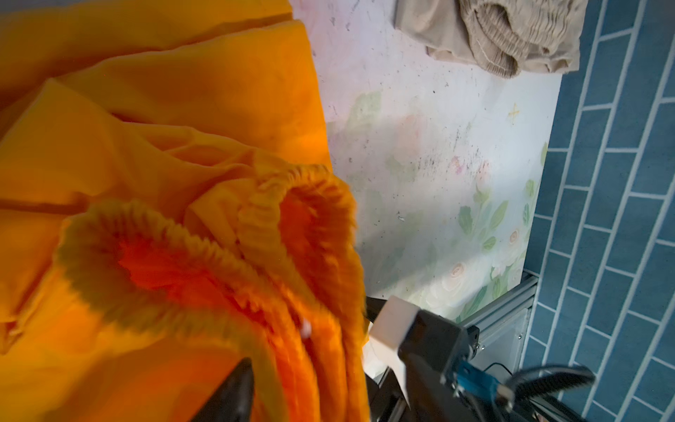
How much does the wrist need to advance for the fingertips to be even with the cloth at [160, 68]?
97 mm

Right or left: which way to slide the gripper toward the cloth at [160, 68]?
left

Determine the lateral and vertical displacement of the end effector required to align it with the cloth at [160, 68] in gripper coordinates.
93 mm to the left; 103 mm up

